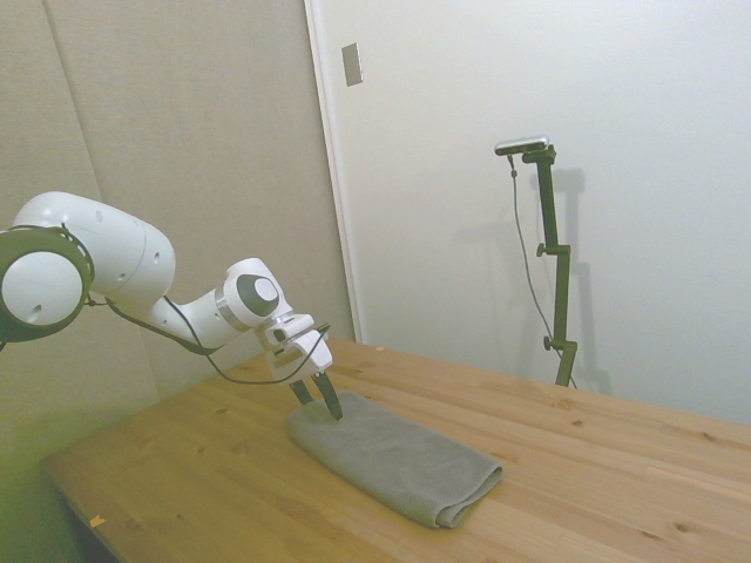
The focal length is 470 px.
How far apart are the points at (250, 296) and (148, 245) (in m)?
0.222
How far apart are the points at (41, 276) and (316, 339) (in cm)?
47.7
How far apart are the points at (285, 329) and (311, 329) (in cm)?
5.0
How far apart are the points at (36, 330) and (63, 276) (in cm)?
5.4
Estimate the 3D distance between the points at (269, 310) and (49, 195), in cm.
37.5
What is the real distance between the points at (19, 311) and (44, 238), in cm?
7.2
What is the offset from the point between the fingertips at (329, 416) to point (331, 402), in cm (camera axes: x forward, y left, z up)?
-4.4, -0.9, 3.9
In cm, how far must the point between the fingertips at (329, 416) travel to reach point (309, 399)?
6.1
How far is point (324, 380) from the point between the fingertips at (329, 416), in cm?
9.3
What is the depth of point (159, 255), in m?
0.603
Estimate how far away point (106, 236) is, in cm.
54.0
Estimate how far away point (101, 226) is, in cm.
53.7
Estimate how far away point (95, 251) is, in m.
0.532
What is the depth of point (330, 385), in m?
0.870
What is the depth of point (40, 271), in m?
0.421
